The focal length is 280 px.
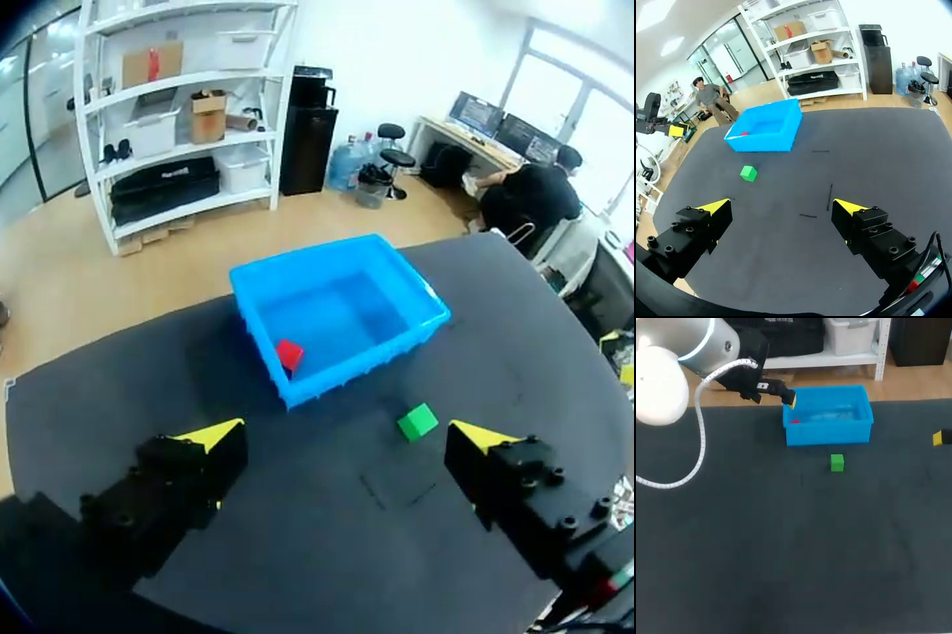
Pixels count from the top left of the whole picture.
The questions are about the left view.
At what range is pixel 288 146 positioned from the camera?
1.60 metres

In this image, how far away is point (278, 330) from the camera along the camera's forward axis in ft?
1.16

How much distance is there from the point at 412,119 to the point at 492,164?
88.2cm

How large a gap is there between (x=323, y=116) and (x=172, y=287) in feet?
4.51

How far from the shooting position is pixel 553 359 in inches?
15.21

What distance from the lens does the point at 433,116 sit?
77.17 inches

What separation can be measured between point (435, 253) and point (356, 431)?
39.3 cm

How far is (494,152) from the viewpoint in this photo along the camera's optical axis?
1.67 meters

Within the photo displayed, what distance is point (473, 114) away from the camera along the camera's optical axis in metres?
1.83

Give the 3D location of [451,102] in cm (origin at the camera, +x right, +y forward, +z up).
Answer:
(121.8, 185.4, 210.5)

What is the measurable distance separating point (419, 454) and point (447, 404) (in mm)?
82

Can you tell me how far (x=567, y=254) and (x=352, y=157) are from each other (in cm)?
220.6

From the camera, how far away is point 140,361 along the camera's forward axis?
0.30 meters

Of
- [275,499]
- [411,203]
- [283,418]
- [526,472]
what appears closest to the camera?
[526,472]

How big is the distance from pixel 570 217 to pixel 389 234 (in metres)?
1.39

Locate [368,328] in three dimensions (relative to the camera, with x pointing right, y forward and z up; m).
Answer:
(0.069, 0.374, -0.015)

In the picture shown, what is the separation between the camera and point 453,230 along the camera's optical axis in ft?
6.53

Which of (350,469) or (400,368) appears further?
(400,368)

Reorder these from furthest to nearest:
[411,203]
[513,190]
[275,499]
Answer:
[411,203] > [513,190] > [275,499]

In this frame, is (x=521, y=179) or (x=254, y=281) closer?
(x=254, y=281)

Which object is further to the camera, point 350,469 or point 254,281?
point 254,281

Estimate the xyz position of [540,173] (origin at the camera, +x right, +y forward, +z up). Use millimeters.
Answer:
(1390, 1161, 942)

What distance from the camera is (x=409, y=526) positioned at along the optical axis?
0.22 m
